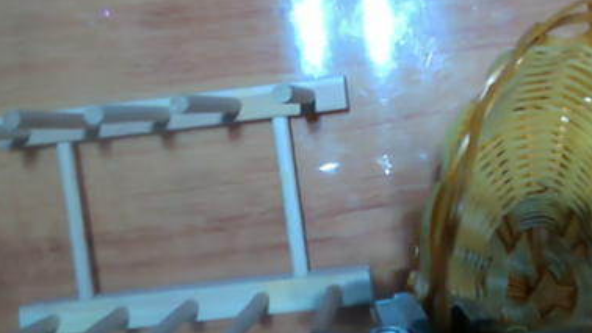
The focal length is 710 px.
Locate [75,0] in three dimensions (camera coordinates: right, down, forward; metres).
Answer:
(-0.132, -0.099, 0.426)

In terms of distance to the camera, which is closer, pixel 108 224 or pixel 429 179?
pixel 429 179

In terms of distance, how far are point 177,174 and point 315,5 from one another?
12.9 cm

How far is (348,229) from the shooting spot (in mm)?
416

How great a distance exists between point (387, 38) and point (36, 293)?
265 mm

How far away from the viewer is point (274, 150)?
1.367 feet

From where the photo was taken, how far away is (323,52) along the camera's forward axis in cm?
40.9

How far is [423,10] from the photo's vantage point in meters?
0.399

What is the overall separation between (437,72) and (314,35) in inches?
2.92

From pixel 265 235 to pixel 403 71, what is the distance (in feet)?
0.413

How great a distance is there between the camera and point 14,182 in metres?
0.440

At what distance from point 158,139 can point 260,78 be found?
72mm

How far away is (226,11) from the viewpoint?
1.359ft

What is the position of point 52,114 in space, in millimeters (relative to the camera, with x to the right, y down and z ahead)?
(-119, -25, 349)

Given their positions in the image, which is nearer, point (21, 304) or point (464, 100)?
point (464, 100)

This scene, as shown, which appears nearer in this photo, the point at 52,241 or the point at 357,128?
the point at 357,128

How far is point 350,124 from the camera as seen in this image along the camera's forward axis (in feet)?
1.346

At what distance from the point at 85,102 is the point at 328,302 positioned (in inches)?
7.47

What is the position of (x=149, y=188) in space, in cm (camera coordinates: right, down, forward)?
(-8.8, 1.3, 42.9)

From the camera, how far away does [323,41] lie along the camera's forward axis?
40.8 centimetres

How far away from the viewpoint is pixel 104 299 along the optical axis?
421 millimetres
